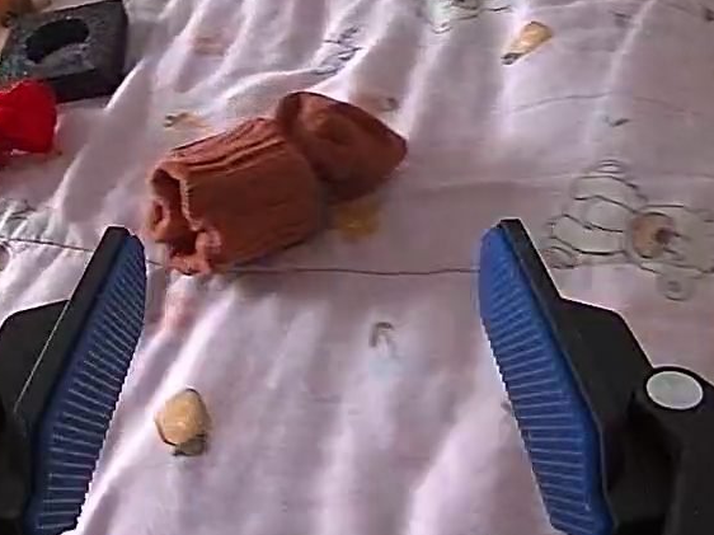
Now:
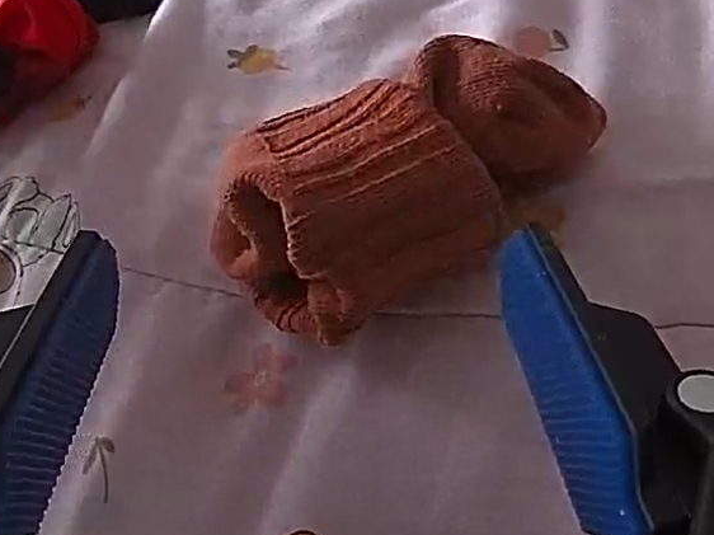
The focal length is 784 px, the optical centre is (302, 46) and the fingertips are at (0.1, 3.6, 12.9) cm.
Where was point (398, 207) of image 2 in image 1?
[251, 181]
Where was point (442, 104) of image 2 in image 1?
[288, 129]
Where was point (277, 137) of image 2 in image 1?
[184, 152]
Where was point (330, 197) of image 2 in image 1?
[211, 176]
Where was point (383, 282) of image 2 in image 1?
[242, 230]
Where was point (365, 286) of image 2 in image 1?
[230, 232]
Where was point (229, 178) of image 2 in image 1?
[152, 173]
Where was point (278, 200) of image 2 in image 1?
[179, 177]
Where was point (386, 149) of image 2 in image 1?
[248, 151]
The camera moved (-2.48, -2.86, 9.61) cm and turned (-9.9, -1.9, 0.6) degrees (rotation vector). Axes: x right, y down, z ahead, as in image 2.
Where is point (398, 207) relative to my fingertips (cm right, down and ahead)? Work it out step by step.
Same point in image 1: (251, 181)
Lens distortion: small
With the camera's turn undone = (251, 181) rotated by (9.9, 1.9, -0.6) degrees = (278, 44)
Disparity in y = 44 - 207 = -163 px
Pixels from centre = 44 - 46 = -2 px
Depth = (focal length × move down - pixels from centre × move ahead) / disparity = (784 × (-2.86) - (-2) × 9.61) / (-163) = (-2242.24 - (-19.22)) / (-163) = -2223.02 / (-163) = 13.6 cm
Right of the camera = (x - centre x) × depth / focal length = (398 - 302) × 13.6 / 784 = 1.7 cm
Down from the camera = (y - centre y) × depth / focal length = (207 - 46) × 13.6 / 784 = 2.8 cm
Offset = (right, down, depth) - fingertips = (1.7, 2.8, 13.6) - (0.1, 3.6, 12.9) = (1.6, -0.8, 0.7) cm
Between the fingers? maybe
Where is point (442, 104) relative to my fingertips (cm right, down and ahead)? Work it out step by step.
Same point in image 1: (288, 129)
Lens distortion: small
With the camera's turn undone = (288, 129) rotated by (9.9, 1.9, -0.6) degrees = (314, -7)
Disparity in x = 314 - 442 = -128 px
Pixels from centre = 314 - 302 = 12 px
Depth = (focal length × move right - pixels from centre × move ahead) / disparity = (784 × (-2.48) - 12 × 9.61) / (-128) = (-1944.32 - 115.32) / (-128) = -2059.64 / (-128) = 16.1 cm
Right of the camera = (x - centre x) × depth / focal length = (442 - 302) × 16.1 / 784 = 2.9 cm
Down from the camera = (y - centre y) × depth / focal length = (104 - 46) × 16.1 / 784 = 1.2 cm
Offset = (right, down, depth) - fingertips = (2.9, 1.2, 16.1) - (0.1, 3.6, 12.9) = (2.8, -2.4, 3.2) cm
Between the fingers? no
